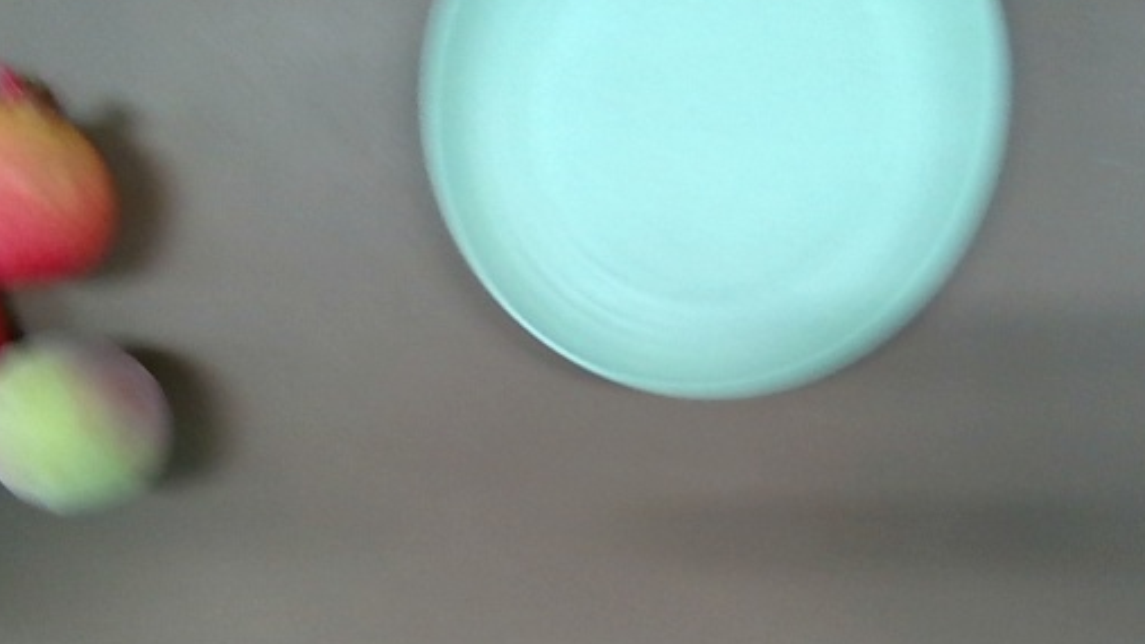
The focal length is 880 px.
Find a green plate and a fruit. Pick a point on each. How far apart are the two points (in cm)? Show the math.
Green plate: at (714, 114), depth ≈ 36.5 cm
Fruit: at (1, 186), depth ≈ 36.4 cm
Offset across the image ≈ 30.1 cm
Depth offset = 36.5 - 36.4 = 0.1 cm
Distance = sqrt(offset across the image^2 + depth offset^2) = sqrt(30.1^2 + 0.1^2) = 30.1 cm
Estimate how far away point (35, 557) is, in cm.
47.5
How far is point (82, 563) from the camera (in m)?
0.47
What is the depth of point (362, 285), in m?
0.41
